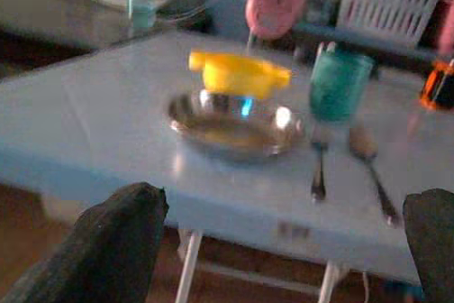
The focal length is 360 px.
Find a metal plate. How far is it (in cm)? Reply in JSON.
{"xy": [233, 127], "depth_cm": 42.7}
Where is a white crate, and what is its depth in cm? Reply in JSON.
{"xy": [385, 4], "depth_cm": 86.7}
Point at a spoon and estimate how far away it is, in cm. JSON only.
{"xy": [362, 144], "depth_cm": 46.4}
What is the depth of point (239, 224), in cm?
29.7
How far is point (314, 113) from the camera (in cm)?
52.4
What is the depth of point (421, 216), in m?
0.091
